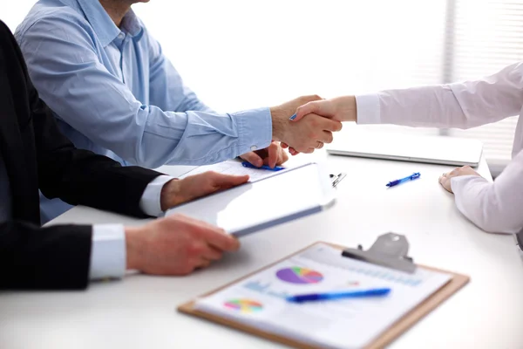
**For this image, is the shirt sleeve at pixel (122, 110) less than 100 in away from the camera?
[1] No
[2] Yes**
2

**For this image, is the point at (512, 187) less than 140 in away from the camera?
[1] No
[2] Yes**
2

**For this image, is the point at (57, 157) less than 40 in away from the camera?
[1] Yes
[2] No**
2

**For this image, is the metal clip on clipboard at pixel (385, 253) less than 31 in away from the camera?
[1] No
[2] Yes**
1

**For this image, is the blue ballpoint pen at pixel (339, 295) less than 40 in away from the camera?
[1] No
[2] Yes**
1

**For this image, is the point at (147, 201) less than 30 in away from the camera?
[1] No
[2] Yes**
1

